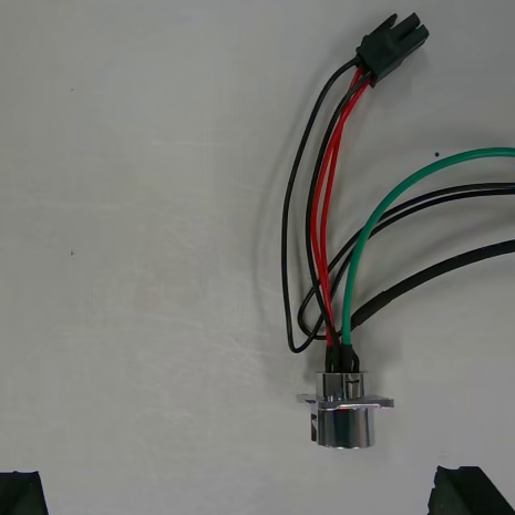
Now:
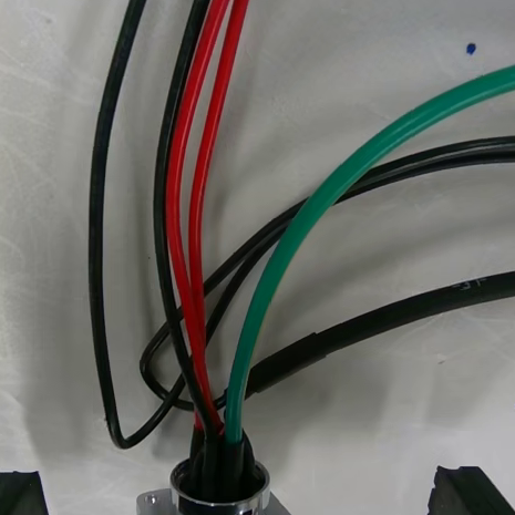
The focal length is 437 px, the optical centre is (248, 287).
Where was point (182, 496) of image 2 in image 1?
[321, 376]
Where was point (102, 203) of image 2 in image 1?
[282, 234]
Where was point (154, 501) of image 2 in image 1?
[305, 396]
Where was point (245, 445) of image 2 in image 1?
[353, 354]
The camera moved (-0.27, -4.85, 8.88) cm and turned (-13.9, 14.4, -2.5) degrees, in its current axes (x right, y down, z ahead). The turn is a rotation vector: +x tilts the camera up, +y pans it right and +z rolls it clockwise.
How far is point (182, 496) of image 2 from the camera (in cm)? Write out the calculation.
Same point in image 1: (321, 376)
Lens distortion: small
Corrected for the turn = (321, 376) rotated by (13.9, -14.4, 2.5) degrees = (208, 269)
Disparity in y = 269 - 496 = -227 px
Pixels from centre = 269 - 287 = -18 px
Depth = (focal length * move down - pixels from centre * move ahead) / disparity = (437 * (-4.85) - (-18) * 8.88) / (-227) = (-2119.45 - (-159.84)) / (-227) = -1959.61 / (-227) = 8.6 cm
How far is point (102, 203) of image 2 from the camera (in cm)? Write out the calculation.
Same point in image 1: (282, 234)
Lens distortion: small
Corrected for the turn = (282, 234) rotated by (13.9, -14.4, 2.5) degrees = (174, 118)
Disparity in y = 118 - 203 = -85 px
Pixels from centre = 118 - 287 = -169 px
Depth = (focal length * move down - pixels from centre * move ahead) / disparity = (437 * (-4.85) - (-169) * 8.88) / (-85) = (-2119.45 - (-1500.72)) / (-85) = -618.73 / (-85) = 7.3 cm
